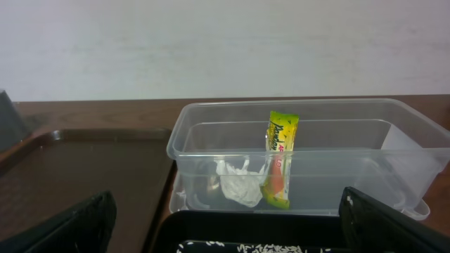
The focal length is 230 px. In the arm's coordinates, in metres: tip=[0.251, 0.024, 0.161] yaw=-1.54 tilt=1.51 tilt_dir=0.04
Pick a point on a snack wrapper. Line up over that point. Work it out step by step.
Snack wrapper: pixel (283, 124)
Spot straight below the gripper: below the image
Gap right in the image ≈ 0.080 m
Gap up in the image ≈ 0.223 m
Image right, in the arm's axes = (cos(yaw), sin(yaw)) = (cos(-1.54), sin(-1.54)) = (0.031, -1.000)
Image up, in the arm's axes = (-sin(yaw), cos(yaw)) = (1.000, 0.031)
Move = gap right × image right + gap up × image up = 0.080 × (0.031, -1.000) + 0.223 × (1.000, 0.031) = (0.225, -0.073) m
Goal = tip + move = (0.251, 0.024) + (0.225, -0.073) = (0.476, -0.049) m
Distance to move = √(0.225² + (-0.073)²) = 0.237 m
Lined up before moving (within 0.02 m)? 0.237 ≥ 0.02, so no
